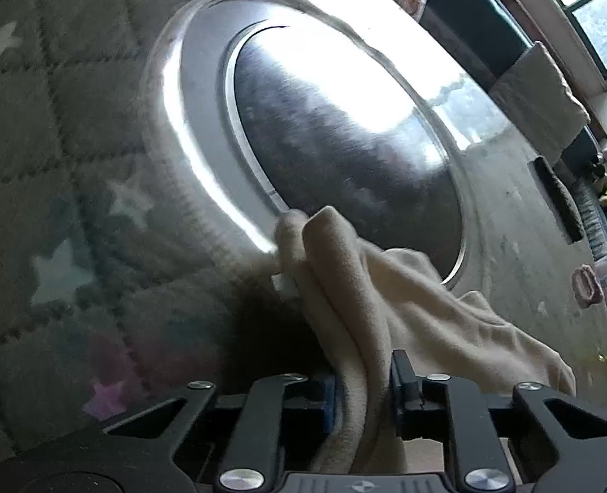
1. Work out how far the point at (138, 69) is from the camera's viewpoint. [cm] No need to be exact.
Approx. 18 cm.
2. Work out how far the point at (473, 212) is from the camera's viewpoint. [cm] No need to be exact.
Approx. 36 cm.
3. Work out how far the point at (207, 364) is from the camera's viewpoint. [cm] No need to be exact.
Approx. 15 cm.
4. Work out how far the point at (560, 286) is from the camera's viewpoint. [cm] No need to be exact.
Approx. 46 cm.
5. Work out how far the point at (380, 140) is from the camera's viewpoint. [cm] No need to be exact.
Approx. 30 cm.
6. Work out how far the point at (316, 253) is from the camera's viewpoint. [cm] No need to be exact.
Approx. 14 cm.
